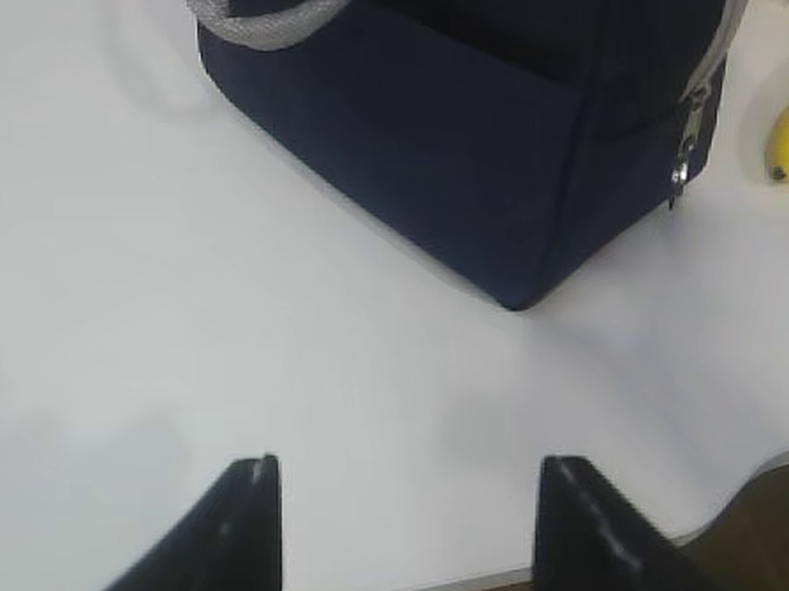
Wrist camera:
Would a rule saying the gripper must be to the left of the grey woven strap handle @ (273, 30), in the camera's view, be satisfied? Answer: No
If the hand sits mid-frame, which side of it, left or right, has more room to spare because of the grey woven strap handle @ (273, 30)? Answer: Right
